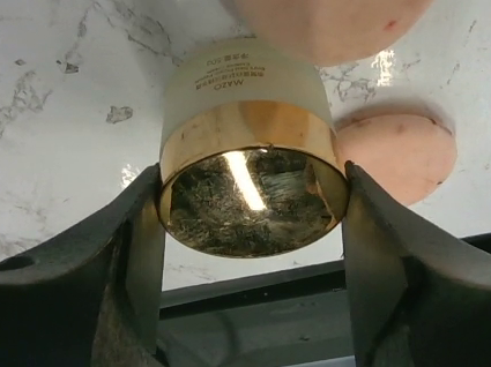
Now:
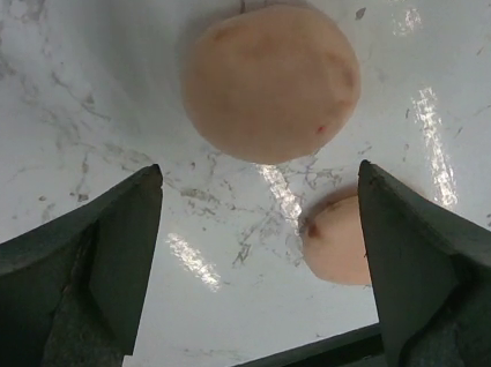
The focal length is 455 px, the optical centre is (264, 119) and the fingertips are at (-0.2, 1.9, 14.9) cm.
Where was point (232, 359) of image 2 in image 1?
[201, 277]
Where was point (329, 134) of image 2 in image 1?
[398, 33]
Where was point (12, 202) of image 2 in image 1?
out of view
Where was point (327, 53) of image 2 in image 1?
out of view
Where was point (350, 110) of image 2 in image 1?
[427, 4]
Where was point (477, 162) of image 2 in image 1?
out of view
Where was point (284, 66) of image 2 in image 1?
out of view
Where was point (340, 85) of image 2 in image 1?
out of view
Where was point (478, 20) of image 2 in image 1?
out of view
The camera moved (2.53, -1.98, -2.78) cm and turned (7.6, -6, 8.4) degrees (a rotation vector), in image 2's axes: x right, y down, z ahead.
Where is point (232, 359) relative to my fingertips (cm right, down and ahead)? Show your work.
In image 1: (201, 277)
Lens distortion: small
Corrected for the turn = (201, 277) rotated by (-7.6, 6, -8.4) degrees = (276, 351)
Disparity in x = 276 − 232 = 44 px
Pixels from centre = 276 − 264 = 12 px
Depth = (focal length × move right − pixels from centre × move ahead) ÷ disparity = (455 × 2.53 − 12 × (-2.78)) ÷ 44 = (1151.15 − (-33.36)) ÷ 44 = 1184.51 ÷ 44 = 26.9 cm
Right of the camera ≈ -1.9 cm
Down from the camera ≈ 14.4 cm
From the fingertips = (right, down, depth) − fingertips = (-1.9, 14.4, 26.9) − (-0.2, 1.9, 14.9) = (-1.7, 12.5, 12.0) cm
If I closed now, would that point be between the fingertips? no
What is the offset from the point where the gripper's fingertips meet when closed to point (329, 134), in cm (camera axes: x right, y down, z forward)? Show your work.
In image 1: (398, 33)
Lens distortion: small
Corrected for the turn = (398, 33) rotated by (-7.6, 6, -8.4) degrees = (438, 70)
Disparity in x = 438 − 329 = 109 px
Pixels from centre = 438 − 264 = 174 px
Depth = (focal length × move right − pixels from centre × move ahead) ÷ disparity = (455 × 2.53 − 174 × (-2.78)) ÷ 109 = (1151.15 − (-483.72)) ÷ 109 = 1634.87 ÷ 109 = 15.0 cm
Right of the camera = (x − centre x) × depth ÷ focal length = (329 − 264) × 15.0 ÷ 455 = 2.1 cm
Down from the camera = (y − centre y) × depth ÷ focal length = (134 − 119) × 15.0 ÷ 455 = 0.5 cm
From the fingertips = (right, down, depth) − fingertips = (2.1, 0.5, 15.0) − (-0.2, 1.9, 14.9) = (2.3, -1.4, 0.1) cm
If I closed now, would that point be between the fingertips? maybe
